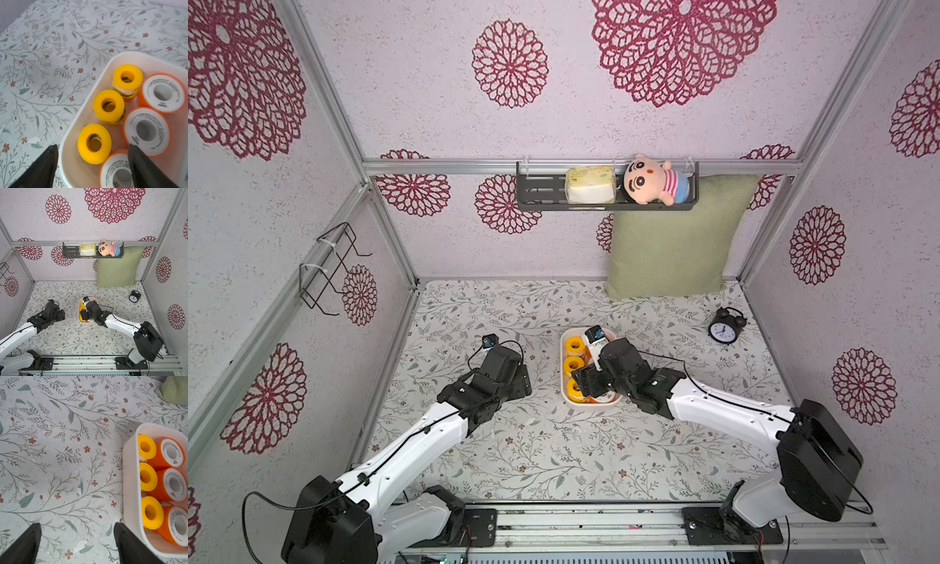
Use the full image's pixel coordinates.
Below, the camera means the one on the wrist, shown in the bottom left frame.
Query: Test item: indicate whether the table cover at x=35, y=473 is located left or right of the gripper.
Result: Left for the table cover at x=35, y=473.
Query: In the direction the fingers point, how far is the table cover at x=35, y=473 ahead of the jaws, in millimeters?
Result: 127 mm.
